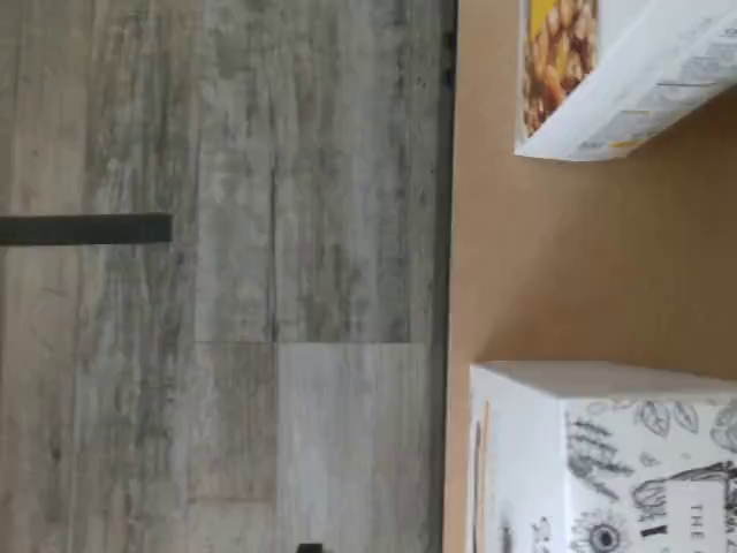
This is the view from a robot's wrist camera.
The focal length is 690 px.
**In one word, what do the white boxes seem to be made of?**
Cardboard

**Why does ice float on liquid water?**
Ice floats because water expands as it freezes, making ice less dense than liquid water.

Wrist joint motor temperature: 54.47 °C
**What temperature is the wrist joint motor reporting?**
The wrist joint motor is reporting 54.47 °C.

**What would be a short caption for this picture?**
Boxes on a brown surface

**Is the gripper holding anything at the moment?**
Nothing visible

**Tell me which of the spot at pixel (440,221) and the brown board at (576,277) sits nearer to the lens. Return JSON.**
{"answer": "brown board at (576,277)"}

